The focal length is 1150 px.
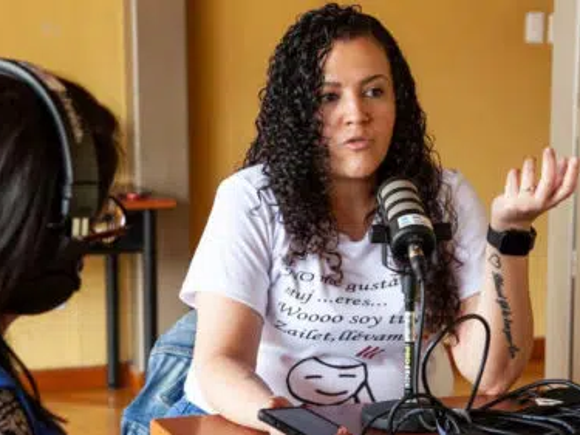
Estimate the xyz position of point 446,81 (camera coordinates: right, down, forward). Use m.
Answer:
(0.63, -0.55, 4.67)

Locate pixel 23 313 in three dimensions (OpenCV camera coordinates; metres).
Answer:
(-0.26, 0.09, 1.12)

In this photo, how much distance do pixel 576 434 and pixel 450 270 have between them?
59 centimetres

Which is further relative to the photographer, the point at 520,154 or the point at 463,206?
the point at 520,154

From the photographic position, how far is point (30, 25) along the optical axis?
4.09 metres

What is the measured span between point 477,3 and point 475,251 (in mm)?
2823

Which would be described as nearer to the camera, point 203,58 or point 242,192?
point 242,192

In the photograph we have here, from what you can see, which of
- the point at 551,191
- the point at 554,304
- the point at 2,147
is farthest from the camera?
the point at 554,304

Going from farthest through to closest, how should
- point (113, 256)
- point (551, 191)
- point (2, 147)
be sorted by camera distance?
1. point (113, 256)
2. point (551, 191)
3. point (2, 147)

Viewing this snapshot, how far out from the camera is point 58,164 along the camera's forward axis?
1067 mm

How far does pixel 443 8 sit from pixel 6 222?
12.3ft

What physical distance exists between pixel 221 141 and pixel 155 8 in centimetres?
59

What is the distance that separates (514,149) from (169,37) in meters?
1.58

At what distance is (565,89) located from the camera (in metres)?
2.56

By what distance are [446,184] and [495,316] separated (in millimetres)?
299

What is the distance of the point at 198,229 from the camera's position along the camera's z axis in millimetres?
4436

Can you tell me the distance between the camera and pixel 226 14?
4319 millimetres

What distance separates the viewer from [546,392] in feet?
5.65

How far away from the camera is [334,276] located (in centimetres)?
193

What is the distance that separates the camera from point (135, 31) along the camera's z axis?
4.10m

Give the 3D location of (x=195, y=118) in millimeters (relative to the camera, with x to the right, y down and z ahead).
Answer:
(-359, -376, 4346)

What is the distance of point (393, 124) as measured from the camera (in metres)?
2.06

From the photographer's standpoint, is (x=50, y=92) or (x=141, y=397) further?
(x=141, y=397)
